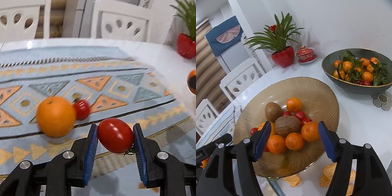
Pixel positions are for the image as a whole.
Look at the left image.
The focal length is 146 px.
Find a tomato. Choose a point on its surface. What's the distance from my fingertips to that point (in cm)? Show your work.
Where the fingertips would meet: at (114, 130), depth: about 13.1 cm
Tomato: at (116, 135), depth: about 10.9 cm
Ahead = object depth - fingertip depth = 10.9 - 13.1 = -2.2 cm
Right of the fingertips: about 0.2 cm
Down from the fingertips: about -0.2 cm
Total distance = sqrt(ahead^2 + right^2 + down^2) = sqrt((-2.2)^2 + 0.2^2 + (-0.2)^2) = 2.2 cm
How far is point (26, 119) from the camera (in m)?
0.204
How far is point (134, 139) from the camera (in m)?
0.111
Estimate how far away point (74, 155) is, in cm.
7.8
